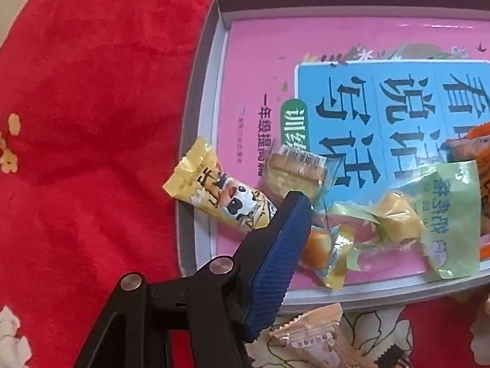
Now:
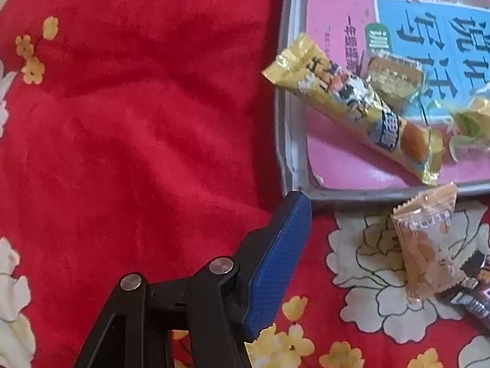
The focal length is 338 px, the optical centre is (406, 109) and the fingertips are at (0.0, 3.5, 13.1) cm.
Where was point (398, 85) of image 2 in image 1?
[297, 187]
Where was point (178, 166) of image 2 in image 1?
[114, 261]
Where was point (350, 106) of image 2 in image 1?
[240, 221]
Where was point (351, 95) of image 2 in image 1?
[240, 210]
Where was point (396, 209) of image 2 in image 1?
[276, 329]
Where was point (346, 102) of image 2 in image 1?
[235, 217]
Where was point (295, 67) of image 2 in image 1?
[190, 179]
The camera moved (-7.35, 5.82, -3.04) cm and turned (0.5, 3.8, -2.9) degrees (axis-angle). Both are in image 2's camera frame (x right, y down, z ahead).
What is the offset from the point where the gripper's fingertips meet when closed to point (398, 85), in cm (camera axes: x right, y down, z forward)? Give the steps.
Same point in image 1: (297, 187)
Lens distortion: small
With the camera's turn undone = (297, 187) rotated by (-0.5, -3.8, 2.9) degrees = (267, 186)
Shift in x = 267 - 398 = -131 px
Pixels from centre = 267 - 406 = -139 px
Depth = (focal length * move right - pixels from centre * move ahead) / shift = (338 * (-7.35) - (-139) * (-3.04)) / (-131) = (-2484.3 - 422.56) / (-131) = -2906.86 / (-131) = 22.2 cm
Right of the camera = (x - centre x) * depth / focal length = (398 - 406) * 22.2 / 338 = -0.5 cm
Down from the camera = (y - centre y) * depth / focal length = (85 - 109) * 22.2 / 338 = -1.6 cm
From the fingertips = (right, down, depth) - fingertips = (-0.5, -1.6, 22.2) - (0.0, 3.5, 13.1) = (-0.5, -5.1, 9.1) cm
Is that point where the fingertips would close? no
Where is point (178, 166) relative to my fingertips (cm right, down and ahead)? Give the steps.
Same point in image 1: (114, 261)
Lens distortion: too large to triangulate
Depth ≈ 16.1 cm
Right of the camera ≈ -13.2 cm
Down from the camera ≈ 3.3 cm
From the fingertips = (right, down, depth) - fingertips = (-13.2, 3.3, 16.1) - (0.0, 3.5, 13.1) = (-13.2, -0.2, 3.0) cm
Is that point where the fingertips would close? no
